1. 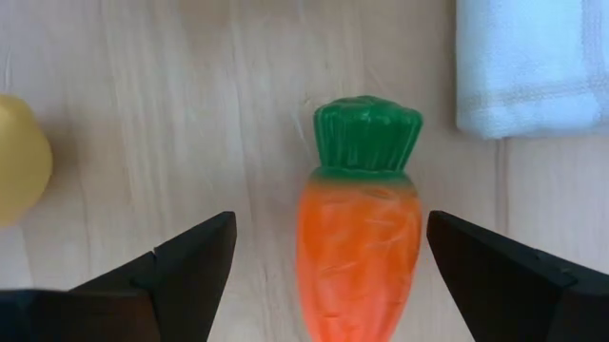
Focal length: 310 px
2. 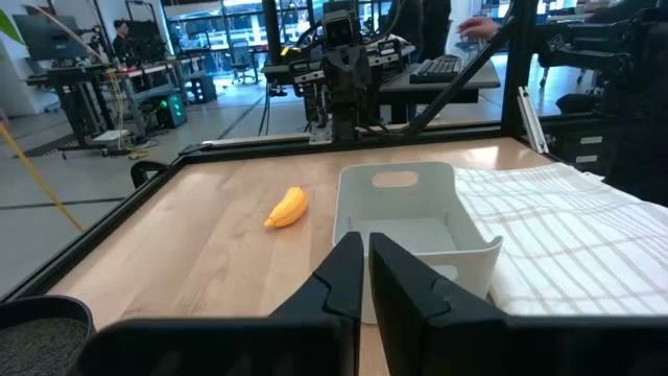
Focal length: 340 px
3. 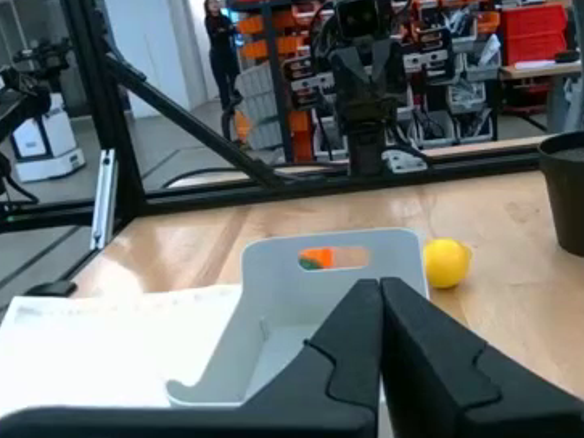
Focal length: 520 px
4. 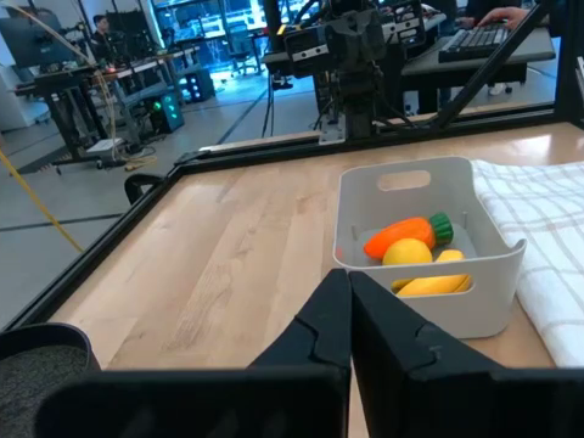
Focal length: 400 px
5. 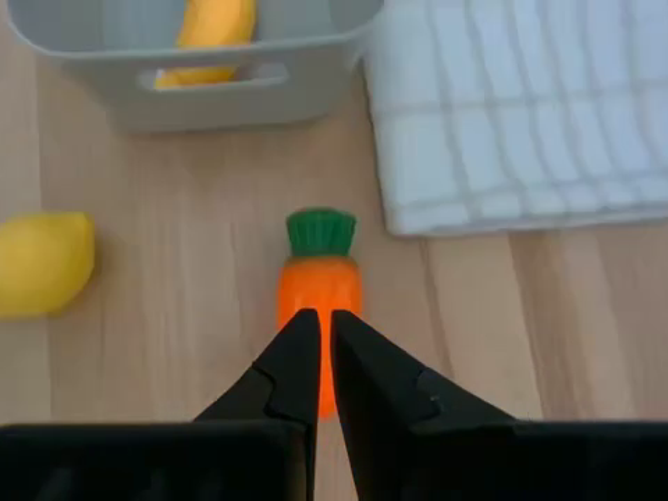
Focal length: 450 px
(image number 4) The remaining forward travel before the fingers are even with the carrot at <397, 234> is 27.0 centimeters.
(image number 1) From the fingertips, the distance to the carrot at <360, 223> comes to 2.7 centimeters.
